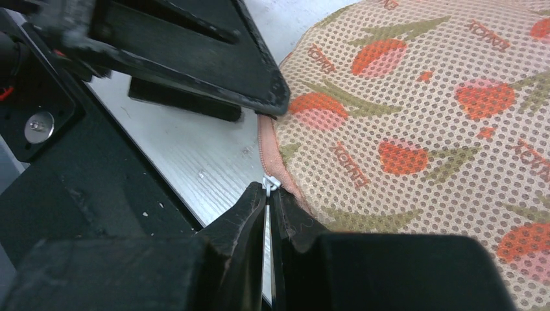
Question: Estimate depth: the surface at 198,212. [m]
Answer: 0.21

Question: Please tell me the depth of the surface at 145,182 as seen from the camera. [m]
Answer: 0.22

Question: quick check: the surface at 146,249 or the surface at 108,57 closer to cam?
Answer: surface at 146,249

Question: When you look at this picture and think about how far things are from the camera, which would you say is nearer, the surface at 209,227 or the surface at 80,243?
Answer: surface at 80,243

Question: how far away is the surface at 475,210 from the camera in this shot
[m]
Answer: 0.11

Question: distance from the surface at 108,57 to the surface at 80,243, in m?
Answer: 0.08

Question: What's the straight distance from the surface at 475,210 over to the surface at 209,227, in m?
Answer: 0.10

